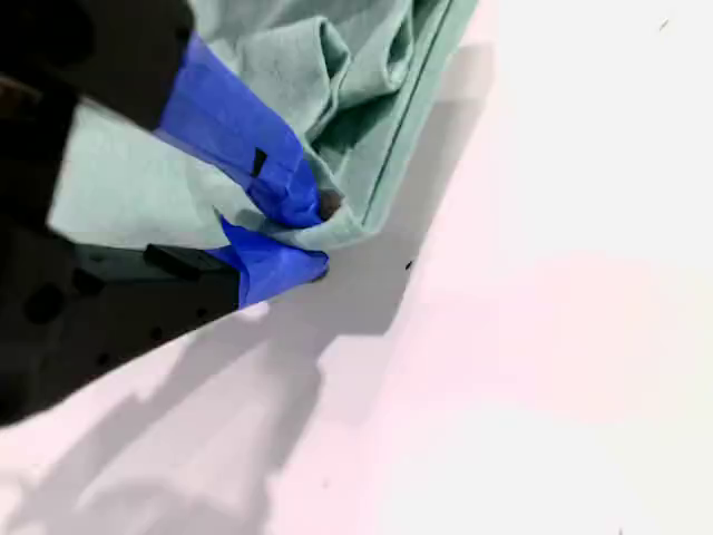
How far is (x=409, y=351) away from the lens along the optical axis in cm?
15.3

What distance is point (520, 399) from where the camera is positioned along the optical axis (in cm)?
14.1

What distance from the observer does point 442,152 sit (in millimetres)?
185

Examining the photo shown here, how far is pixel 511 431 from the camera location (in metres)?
0.138

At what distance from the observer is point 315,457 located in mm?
145

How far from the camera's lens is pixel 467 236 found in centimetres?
16.8

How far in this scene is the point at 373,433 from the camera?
0.476ft

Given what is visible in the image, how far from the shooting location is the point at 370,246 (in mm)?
174

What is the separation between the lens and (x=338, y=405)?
0.151 m
